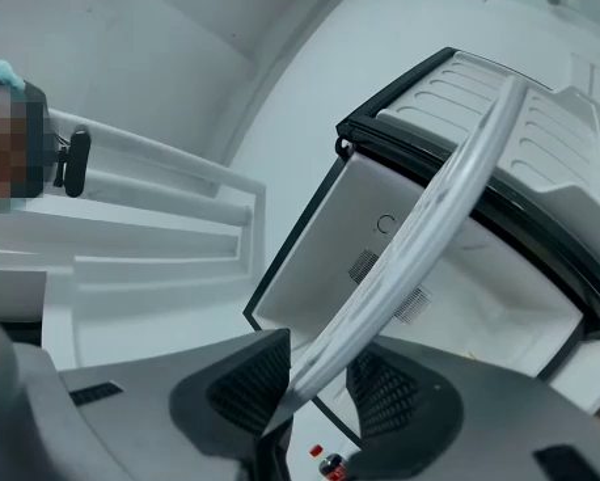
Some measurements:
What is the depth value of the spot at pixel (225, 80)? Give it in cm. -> 147.6 cm.
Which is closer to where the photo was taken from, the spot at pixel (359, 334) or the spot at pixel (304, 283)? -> The spot at pixel (359, 334).
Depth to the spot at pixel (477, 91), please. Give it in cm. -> 21.3 cm.
